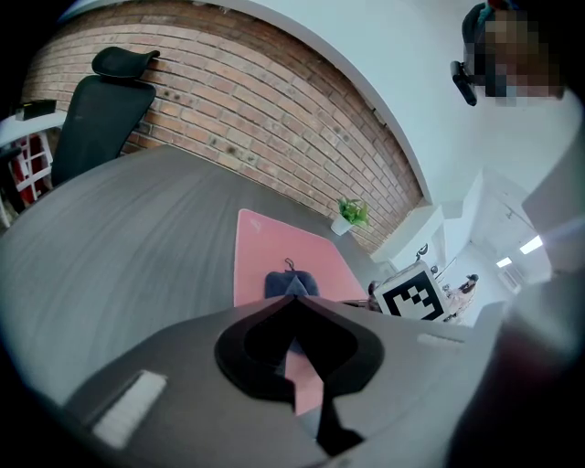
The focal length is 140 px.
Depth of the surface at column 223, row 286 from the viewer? approx. 18.8 centimetres
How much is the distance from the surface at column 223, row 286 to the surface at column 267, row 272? approx. 9.1 centimetres
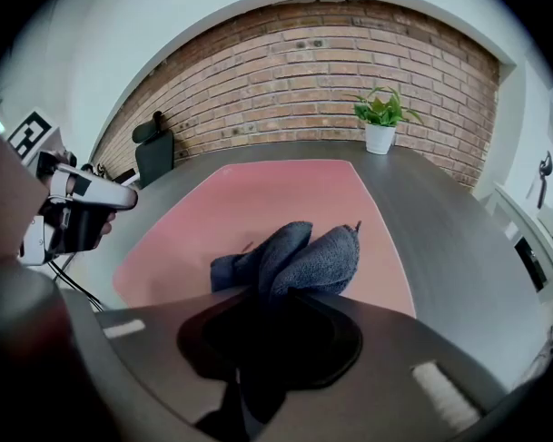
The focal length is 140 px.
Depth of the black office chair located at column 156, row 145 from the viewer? approx. 67.3 centimetres
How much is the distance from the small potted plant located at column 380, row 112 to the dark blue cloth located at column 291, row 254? approx. 52.6 centimetres
